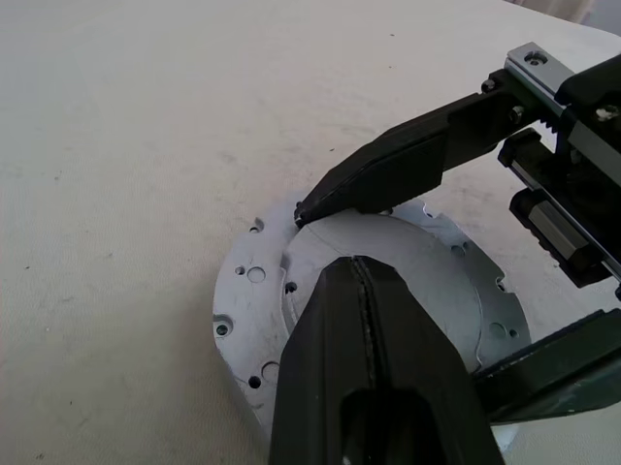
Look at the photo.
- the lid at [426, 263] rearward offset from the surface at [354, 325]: 5.3 centimetres
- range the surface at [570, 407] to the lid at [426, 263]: 5.1 centimetres
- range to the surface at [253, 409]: 8.6 centimetres
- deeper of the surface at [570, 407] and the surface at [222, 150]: the surface at [222, 150]
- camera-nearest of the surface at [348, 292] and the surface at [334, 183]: the surface at [348, 292]
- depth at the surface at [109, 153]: 16.4 centimetres
